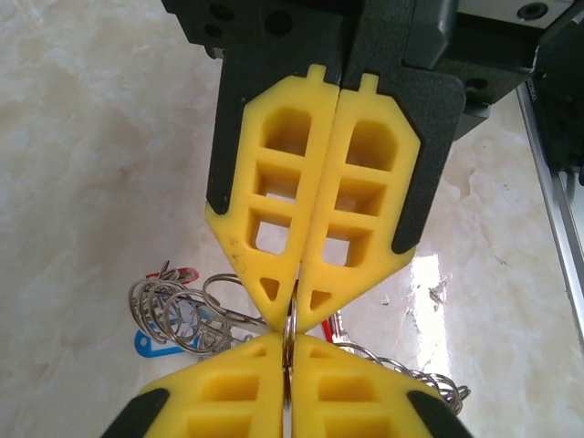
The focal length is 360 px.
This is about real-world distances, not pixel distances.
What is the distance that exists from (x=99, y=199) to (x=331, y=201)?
0.26 m

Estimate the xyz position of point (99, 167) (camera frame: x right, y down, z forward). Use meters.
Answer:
(-0.155, -0.045, 0.297)

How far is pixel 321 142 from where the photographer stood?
0.259 ft

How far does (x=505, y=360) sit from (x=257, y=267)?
24.6 centimetres

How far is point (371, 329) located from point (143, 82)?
0.30 metres

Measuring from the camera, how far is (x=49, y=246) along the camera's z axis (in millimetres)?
267

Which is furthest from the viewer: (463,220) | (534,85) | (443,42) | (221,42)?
(534,85)

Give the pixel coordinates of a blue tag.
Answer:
(155, 347)

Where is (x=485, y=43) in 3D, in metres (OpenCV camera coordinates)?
(0.054, -0.048, 0.095)

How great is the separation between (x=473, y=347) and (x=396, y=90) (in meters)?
0.24

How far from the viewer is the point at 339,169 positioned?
0.262ft

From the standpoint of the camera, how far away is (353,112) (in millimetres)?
77

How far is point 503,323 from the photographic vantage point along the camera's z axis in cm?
26.1

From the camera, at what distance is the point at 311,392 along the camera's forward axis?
64 millimetres

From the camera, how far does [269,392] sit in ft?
0.21

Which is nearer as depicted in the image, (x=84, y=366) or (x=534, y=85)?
(x=84, y=366)

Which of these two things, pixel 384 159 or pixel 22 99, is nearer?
pixel 384 159

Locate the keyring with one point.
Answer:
(289, 338)

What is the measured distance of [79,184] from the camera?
0.29 m
